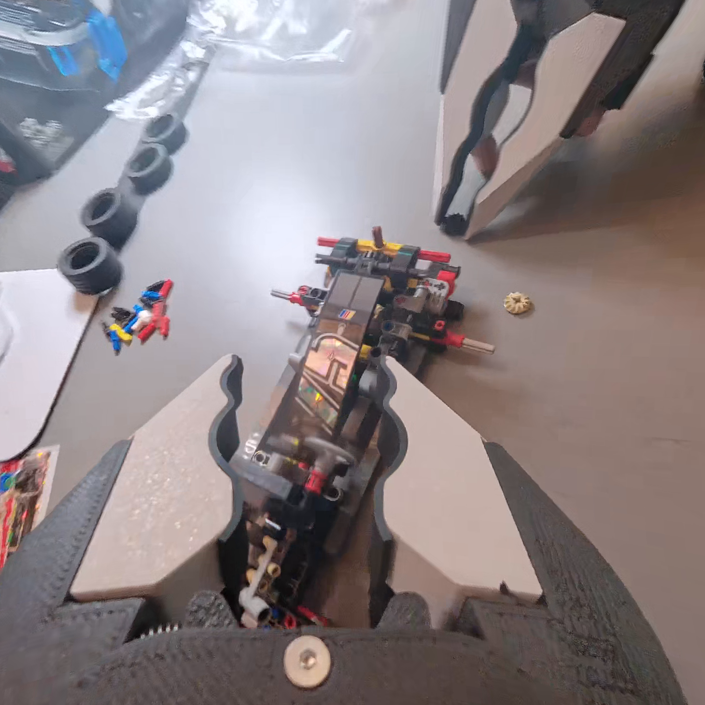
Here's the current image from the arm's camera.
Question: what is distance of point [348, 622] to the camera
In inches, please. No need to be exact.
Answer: 7 inches

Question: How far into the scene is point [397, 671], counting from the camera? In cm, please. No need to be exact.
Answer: 5 centimeters

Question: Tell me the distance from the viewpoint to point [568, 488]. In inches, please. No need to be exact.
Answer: 7 inches

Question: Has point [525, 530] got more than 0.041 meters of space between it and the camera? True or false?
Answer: true

